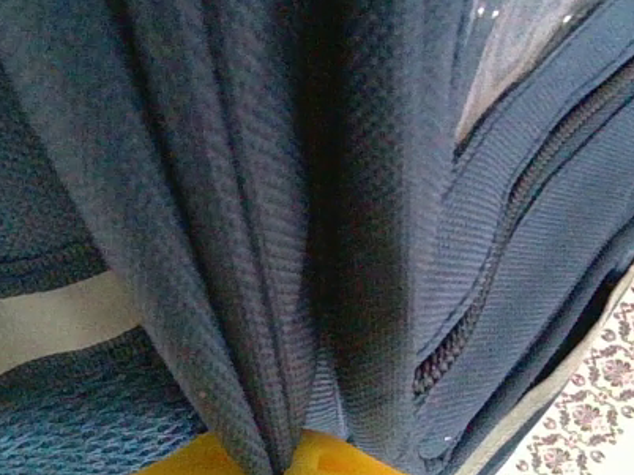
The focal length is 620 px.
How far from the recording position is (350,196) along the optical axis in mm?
79

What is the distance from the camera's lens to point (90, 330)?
8.4 cm

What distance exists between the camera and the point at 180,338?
6.7cm

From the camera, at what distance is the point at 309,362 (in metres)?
0.085

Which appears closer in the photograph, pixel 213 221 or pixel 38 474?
pixel 213 221

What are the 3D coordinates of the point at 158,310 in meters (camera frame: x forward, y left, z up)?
(0.066, 0.017, -0.008)

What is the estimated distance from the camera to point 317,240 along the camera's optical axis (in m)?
0.081

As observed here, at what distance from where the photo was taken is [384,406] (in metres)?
0.099

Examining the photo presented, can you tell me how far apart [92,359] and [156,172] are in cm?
3.9

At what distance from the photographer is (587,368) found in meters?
0.707

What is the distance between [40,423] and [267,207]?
1.98 inches

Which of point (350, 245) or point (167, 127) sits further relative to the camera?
point (350, 245)

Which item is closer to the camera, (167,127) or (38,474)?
(167,127)

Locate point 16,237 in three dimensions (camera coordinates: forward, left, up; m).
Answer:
(0.077, 0.039, 0.000)

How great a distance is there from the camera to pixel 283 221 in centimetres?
7.2

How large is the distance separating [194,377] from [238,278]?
0.49 inches

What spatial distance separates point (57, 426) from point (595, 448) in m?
0.721
